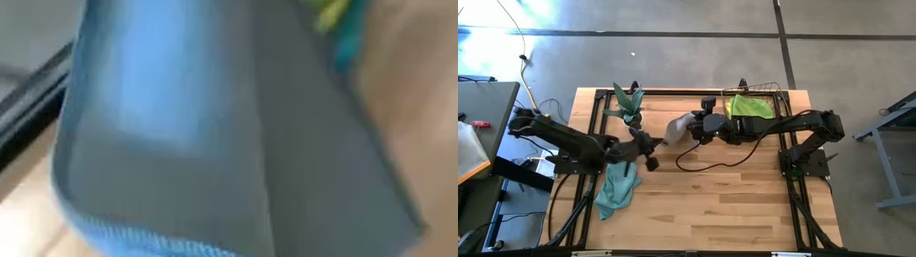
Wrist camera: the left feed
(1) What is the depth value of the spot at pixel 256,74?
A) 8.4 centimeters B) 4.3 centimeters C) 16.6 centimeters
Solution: C) 16.6 centimeters
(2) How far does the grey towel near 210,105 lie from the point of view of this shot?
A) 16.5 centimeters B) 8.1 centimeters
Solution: A) 16.5 centimeters
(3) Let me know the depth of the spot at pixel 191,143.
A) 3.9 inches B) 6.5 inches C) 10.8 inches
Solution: B) 6.5 inches
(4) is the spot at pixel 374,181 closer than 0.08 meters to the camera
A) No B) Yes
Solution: A) No
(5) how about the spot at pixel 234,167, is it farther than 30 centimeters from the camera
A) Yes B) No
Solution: B) No
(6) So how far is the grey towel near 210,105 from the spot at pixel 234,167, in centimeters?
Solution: 1.9 centimeters.
